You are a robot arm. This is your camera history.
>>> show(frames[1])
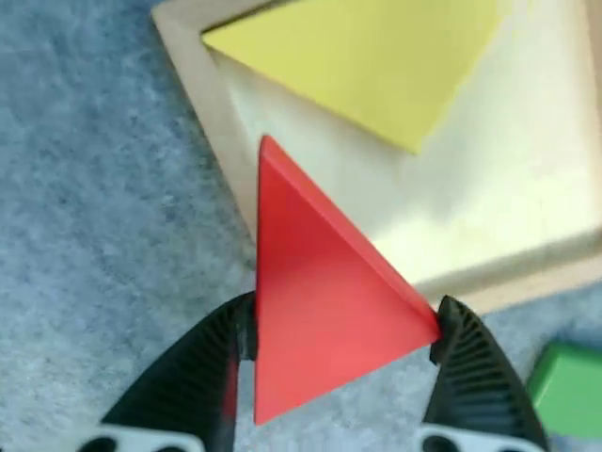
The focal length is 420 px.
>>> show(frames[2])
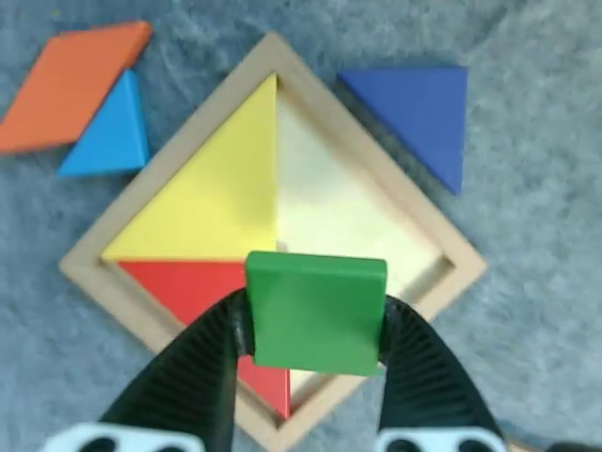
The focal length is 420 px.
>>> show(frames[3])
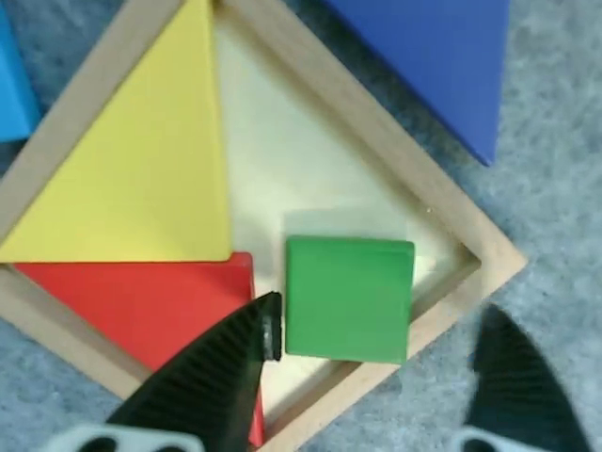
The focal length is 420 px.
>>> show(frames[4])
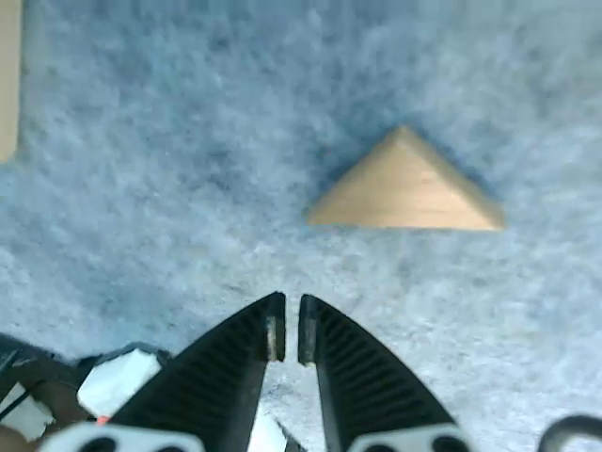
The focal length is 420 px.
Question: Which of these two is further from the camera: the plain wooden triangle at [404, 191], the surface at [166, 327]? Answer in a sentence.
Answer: I think the surface at [166, 327].

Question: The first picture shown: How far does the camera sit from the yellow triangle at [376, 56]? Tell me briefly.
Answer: About 4.5 inches.

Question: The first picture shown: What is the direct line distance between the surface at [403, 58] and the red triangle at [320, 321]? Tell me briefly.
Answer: 2.9 inches

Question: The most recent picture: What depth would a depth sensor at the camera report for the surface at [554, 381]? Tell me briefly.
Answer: Close to 5.7 inches.

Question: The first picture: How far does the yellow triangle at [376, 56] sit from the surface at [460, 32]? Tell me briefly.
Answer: Close to 0.9 inches.

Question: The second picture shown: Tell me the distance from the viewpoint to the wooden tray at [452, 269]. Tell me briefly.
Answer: About 6.7 inches.

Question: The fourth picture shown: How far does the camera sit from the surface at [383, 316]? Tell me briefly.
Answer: Depth: 5.6 inches.

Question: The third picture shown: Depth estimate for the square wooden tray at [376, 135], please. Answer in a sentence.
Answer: The depth is 4.3 inches.

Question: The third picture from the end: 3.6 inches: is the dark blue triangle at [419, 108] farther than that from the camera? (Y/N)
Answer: Y.

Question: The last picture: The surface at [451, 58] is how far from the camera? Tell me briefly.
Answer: Approximately 3.3 inches.

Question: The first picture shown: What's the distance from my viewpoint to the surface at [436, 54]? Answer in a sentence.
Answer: I'd say 4.5 inches.

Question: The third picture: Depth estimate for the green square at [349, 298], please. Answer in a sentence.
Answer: I'd estimate 4.7 inches.

